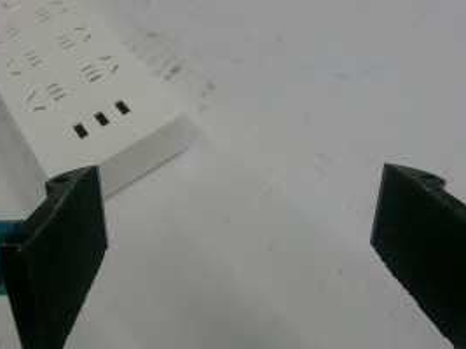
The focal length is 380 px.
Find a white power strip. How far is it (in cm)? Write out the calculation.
Position in the image: (95, 110)
Edges: (12, 113), (124, 48)
Apparent span = sqrt((124 - 12)^2 + (113 - 48)^2) = 129 px
Physical span: about 8.3 cm
Depth = focal length * physical span / apparent span = 380 * 8.3 / 129 = 24.4 cm
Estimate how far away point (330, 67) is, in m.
0.27
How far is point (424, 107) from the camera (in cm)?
24.3
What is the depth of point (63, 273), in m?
0.09
